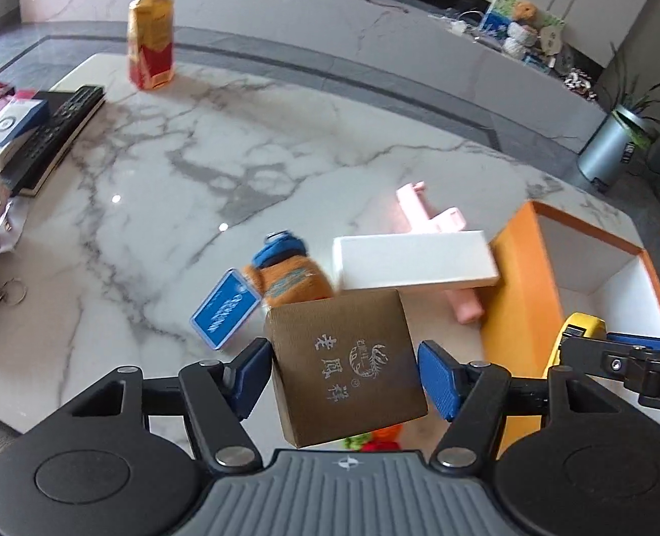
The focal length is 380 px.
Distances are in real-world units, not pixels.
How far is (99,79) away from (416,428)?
0.669m

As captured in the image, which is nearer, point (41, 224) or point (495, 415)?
point (495, 415)

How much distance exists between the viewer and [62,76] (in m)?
1.153

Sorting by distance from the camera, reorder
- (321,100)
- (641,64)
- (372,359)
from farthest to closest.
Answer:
1. (641,64)
2. (321,100)
3. (372,359)

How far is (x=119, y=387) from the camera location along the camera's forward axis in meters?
0.081

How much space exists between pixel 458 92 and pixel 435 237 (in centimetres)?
159.4

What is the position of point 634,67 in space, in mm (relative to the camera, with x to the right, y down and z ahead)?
(1701, -1121, 1366)

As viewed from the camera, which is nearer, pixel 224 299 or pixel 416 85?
pixel 224 299

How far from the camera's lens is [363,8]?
1.371 m

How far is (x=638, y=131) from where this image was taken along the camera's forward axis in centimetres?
129.0

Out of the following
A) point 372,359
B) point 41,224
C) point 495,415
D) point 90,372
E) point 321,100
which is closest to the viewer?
point 495,415

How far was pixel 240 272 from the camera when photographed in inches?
11.90

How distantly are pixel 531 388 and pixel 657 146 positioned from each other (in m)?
2.870

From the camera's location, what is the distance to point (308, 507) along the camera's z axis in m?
0.050

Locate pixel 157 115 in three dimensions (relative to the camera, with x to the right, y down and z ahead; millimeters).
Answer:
(-244, -210, 457)

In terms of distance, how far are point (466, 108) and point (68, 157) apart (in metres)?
1.681

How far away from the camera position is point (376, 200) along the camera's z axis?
454 mm

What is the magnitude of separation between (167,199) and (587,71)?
2.253 meters

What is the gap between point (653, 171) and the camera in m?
1.885

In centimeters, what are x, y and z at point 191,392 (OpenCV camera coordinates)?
(-3.3, 3.0, 8.3)

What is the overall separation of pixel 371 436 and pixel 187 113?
1.519 ft

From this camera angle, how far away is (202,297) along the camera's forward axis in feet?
1.078

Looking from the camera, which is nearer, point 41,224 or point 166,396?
point 166,396
